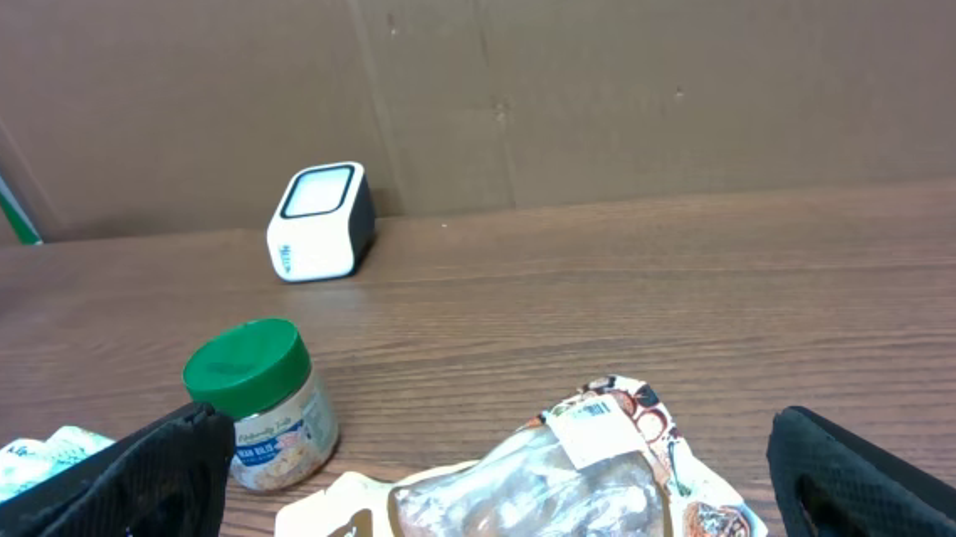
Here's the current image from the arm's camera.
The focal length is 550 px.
### Does the snack bag at pixel (595, 472) lie closer to the camera than the white box-shaped scanner at pixel (320, 235), or farther from it?
Closer

### Measured from the camera, is the white box-shaped scanner at pixel (320, 235) closer or farther than the jar at pixel (249, 375)?
Farther

### Which direction, right or left, gets the snack bag at pixel (595, 472) over to the jar at pixel (249, 375)?
Left

### In the wrist camera image, which vertical direction is the jar at pixel (249, 375) from the snack bag at pixel (595, 472)? Reply with down or up.
Up

